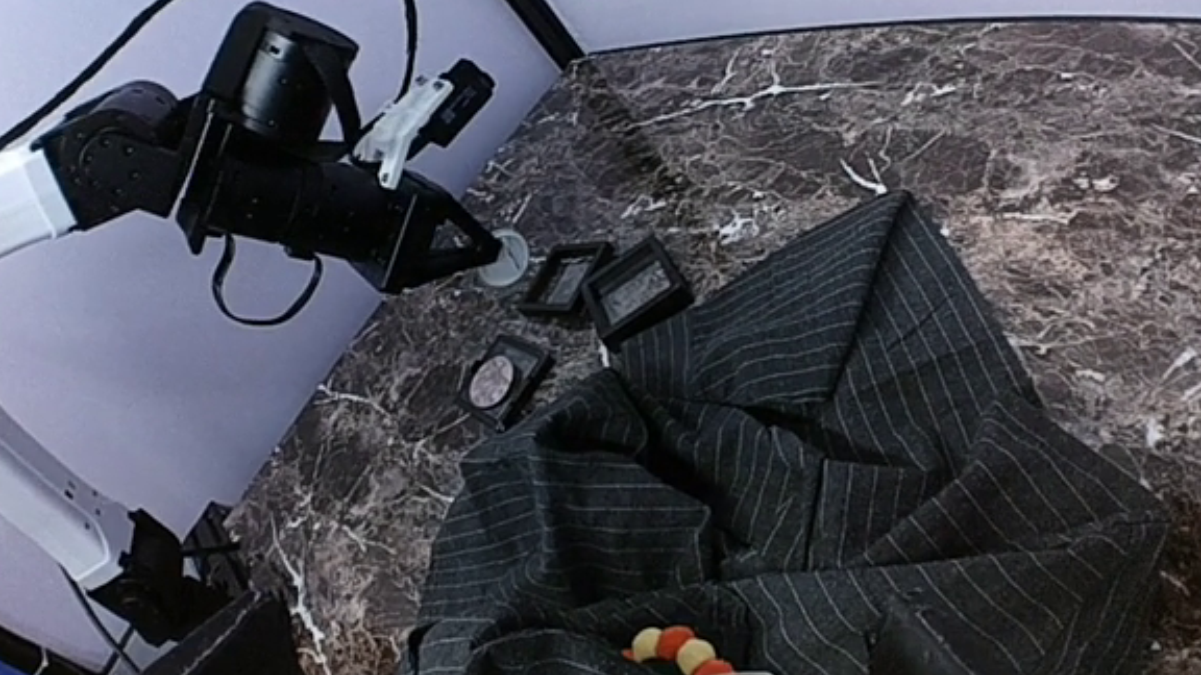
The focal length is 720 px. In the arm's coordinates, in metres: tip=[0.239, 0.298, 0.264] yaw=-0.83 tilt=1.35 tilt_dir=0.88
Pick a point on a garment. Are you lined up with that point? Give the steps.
Garment: at (901, 448)
Where the gripper would land if lowered vertically: below the picture
Error right in the picture ≈ 0.041 m
Error up in the picture ≈ 0.150 m
Picture right, in the arm's axes = (cos(yaw), sin(yaw)) = (cos(-0.83), sin(-0.83)) = (0.675, -0.738)
Picture up, in the arm's axes = (-sin(yaw), cos(yaw)) = (0.738, 0.675)
Move = error right × picture right + error up × picture up = 0.041 × (0.675, -0.738) + 0.150 × (0.738, 0.675) = (0.138, 0.071) m
Goal = tip + move = (0.239, 0.298) + (0.138, 0.071) = (0.377, 0.369) m
Distance to move = √(0.138² + 0.071²) = 0.155 m
Lined up (within 0.02 m)? 0.155 ≥ 0.02, so no
